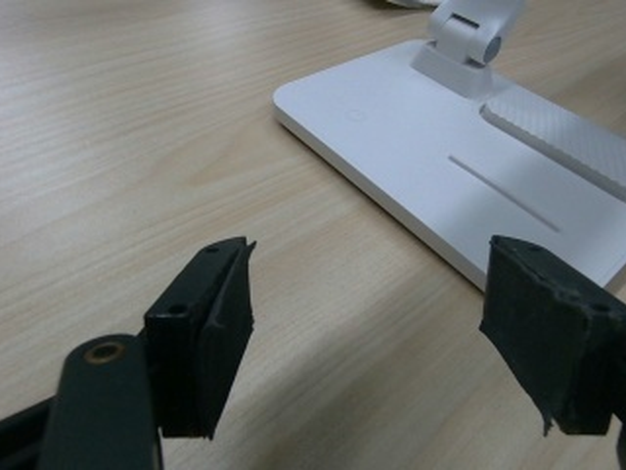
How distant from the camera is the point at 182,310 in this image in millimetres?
70

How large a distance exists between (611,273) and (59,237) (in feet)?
0.649

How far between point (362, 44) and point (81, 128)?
0.608 ft

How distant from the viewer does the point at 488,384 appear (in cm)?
12.9

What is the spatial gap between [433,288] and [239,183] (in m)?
0.092

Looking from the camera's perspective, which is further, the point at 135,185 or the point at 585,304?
the point at 135,185

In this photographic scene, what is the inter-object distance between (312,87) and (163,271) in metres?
0.121

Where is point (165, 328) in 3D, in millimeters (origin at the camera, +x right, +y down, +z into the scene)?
(-23, 14, 67)

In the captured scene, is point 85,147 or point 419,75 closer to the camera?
point 85,147

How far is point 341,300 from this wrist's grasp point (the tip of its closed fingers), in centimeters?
3.9

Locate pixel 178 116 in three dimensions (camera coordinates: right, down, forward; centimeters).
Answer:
(-6.7, -5.9, 21.6)

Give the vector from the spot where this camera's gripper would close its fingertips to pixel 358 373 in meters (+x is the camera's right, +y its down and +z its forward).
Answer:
(-0.002, 0.036, 0.017)

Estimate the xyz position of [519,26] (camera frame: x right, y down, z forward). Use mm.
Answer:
(169, -171, 336)

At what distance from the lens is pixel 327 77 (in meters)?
0.222

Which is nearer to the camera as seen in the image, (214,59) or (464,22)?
(464,22)

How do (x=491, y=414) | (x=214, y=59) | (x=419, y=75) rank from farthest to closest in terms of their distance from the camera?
(x=214, y=59), (x=419, y=75), (x=491, y=414)

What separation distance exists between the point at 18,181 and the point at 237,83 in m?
0.119

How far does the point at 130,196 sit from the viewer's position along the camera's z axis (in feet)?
0.573

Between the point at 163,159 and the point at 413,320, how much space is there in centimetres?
12.9

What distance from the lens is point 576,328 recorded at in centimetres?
6.5

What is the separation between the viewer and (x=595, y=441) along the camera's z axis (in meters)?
0.118

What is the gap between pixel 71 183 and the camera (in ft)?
0.584

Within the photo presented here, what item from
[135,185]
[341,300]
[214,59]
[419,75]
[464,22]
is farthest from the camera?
[214,59]

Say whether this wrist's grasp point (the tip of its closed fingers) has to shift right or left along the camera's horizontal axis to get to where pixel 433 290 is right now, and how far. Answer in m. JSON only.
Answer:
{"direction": "right", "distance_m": 0.027}

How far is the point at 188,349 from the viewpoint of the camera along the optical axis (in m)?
0.067

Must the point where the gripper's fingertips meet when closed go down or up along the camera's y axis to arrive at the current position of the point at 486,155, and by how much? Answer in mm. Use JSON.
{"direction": "up", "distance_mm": 42}

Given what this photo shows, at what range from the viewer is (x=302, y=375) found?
0.419 feet
